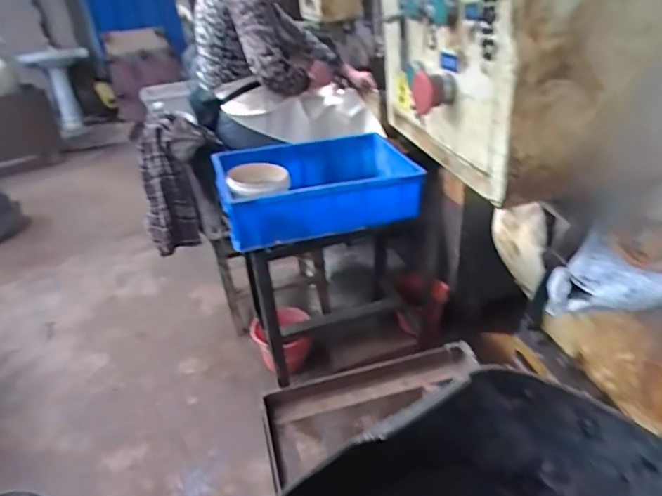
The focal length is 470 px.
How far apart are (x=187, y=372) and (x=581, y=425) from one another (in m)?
1.599

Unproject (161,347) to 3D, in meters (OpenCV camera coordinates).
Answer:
(-0.658, 0.386, 1.820)

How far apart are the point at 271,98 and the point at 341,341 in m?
0.872

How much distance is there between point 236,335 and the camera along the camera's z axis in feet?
6.545

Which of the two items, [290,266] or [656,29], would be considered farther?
[290,266]

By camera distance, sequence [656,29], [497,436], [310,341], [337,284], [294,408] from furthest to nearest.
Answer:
[337,284] → [310,341] → [294,408] → [497,436] → [656,29]

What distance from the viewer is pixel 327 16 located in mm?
2023

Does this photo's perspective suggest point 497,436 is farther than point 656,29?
Yes

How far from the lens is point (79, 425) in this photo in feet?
5.488

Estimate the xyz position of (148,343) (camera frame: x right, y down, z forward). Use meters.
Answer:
(-0.719, 0.378, 1.850)

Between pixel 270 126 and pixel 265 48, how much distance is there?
10.09 inches

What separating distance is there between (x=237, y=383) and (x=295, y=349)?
0.794 ft

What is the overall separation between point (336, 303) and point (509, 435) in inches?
62.59

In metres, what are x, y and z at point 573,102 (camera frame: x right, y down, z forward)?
(0.193, -0.115, 0.373)

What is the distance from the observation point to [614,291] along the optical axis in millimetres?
453

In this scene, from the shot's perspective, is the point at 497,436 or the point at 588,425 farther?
the point at 497,436

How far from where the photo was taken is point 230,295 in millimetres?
1824

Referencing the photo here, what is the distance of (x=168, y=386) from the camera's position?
177.1cm

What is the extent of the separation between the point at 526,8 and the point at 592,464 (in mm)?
495

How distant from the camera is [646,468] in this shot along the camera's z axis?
51.0cm

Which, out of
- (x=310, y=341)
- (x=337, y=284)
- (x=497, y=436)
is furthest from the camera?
(x=337, y=284)

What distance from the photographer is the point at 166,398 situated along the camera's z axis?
1.738 meters

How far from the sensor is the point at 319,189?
1194mm
